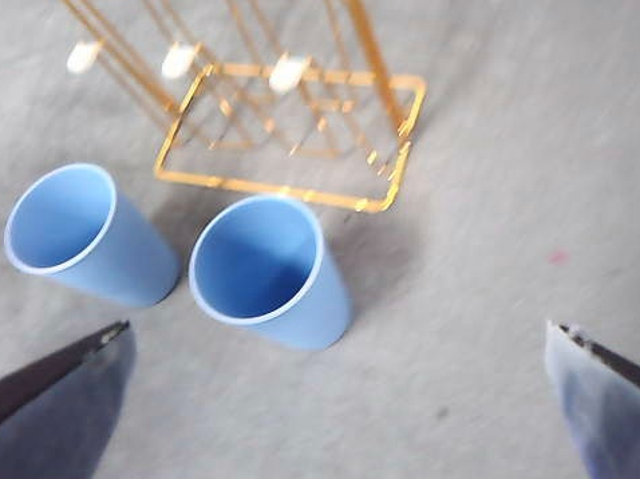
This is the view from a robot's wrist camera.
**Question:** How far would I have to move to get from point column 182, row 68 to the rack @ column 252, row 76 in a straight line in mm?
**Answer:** 179

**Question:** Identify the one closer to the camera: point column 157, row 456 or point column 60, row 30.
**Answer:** point column 157, row 456

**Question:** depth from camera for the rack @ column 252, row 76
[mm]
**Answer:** 568

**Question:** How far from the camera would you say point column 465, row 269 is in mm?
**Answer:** 422

